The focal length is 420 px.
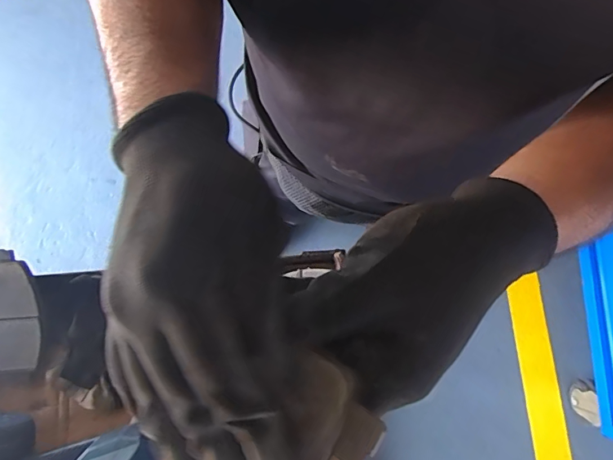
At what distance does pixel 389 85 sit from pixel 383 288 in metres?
0.147

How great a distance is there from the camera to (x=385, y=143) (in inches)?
12.15

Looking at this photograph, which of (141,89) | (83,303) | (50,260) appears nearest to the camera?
(141,89)

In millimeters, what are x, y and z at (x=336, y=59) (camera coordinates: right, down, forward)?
(19, -104, 259)

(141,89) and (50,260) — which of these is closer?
(141,89)

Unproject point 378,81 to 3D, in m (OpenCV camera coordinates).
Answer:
(0.045, -0.092, 0.262)

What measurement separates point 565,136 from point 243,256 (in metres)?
0.182

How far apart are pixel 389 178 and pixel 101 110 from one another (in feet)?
4.828

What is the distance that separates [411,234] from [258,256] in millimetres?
65

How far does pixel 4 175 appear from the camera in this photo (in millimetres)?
1367

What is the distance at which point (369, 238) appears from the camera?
180 millimetres

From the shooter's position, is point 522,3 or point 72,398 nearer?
point 522,3

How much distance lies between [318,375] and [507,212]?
0.110m

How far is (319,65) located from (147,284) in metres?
0.178

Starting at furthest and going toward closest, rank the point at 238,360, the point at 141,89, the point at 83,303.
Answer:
the point at 83,303, the point at 141,89, the point at 238,360

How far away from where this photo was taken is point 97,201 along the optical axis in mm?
1371

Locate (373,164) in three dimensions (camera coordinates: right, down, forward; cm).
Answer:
(5.5, -5.3, 34.2)

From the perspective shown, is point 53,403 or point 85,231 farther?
point 85,231

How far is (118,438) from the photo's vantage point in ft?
1.231

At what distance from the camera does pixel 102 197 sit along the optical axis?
1.375 m

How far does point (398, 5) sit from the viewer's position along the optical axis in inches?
8.48

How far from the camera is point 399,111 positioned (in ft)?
0.905

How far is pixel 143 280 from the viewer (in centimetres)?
15.9
